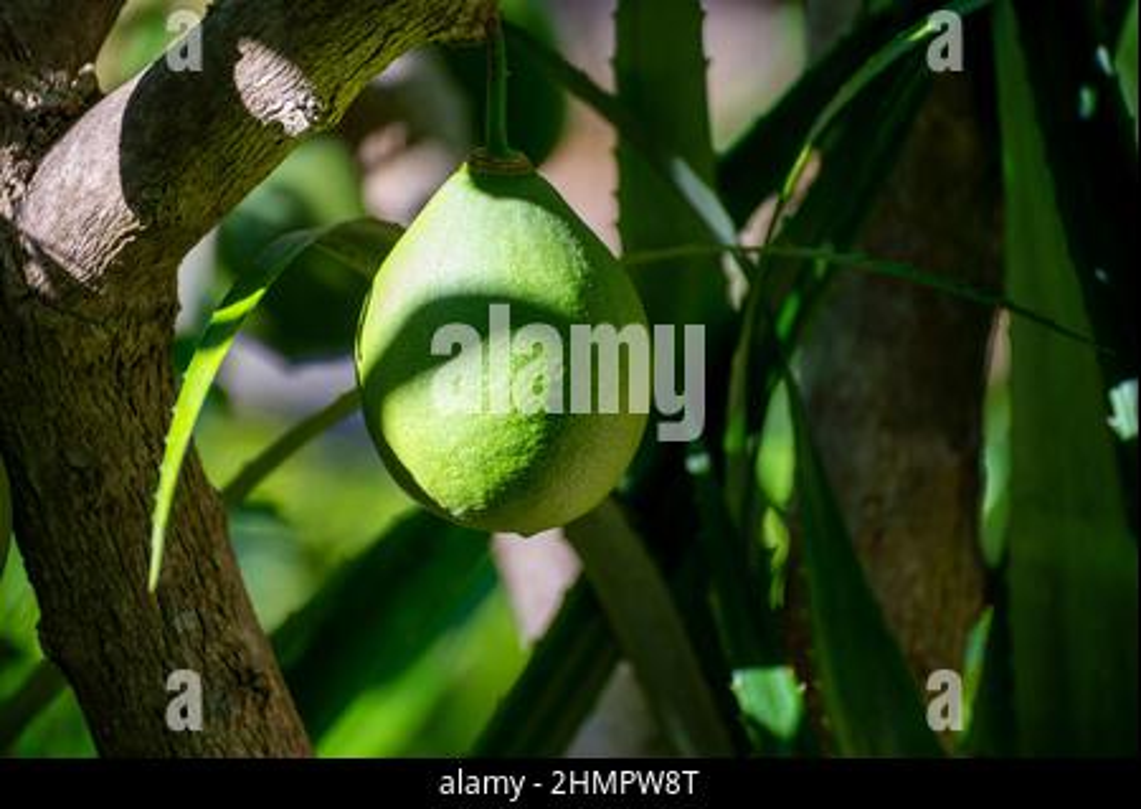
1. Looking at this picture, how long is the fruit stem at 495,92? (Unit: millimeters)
42 millimeters
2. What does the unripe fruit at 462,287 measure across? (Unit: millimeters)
85 millimeters
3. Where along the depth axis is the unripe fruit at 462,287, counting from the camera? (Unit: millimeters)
962 millimeters
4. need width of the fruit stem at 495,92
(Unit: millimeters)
5 millimeters
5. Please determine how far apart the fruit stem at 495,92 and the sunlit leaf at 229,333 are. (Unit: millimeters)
112 millimeters
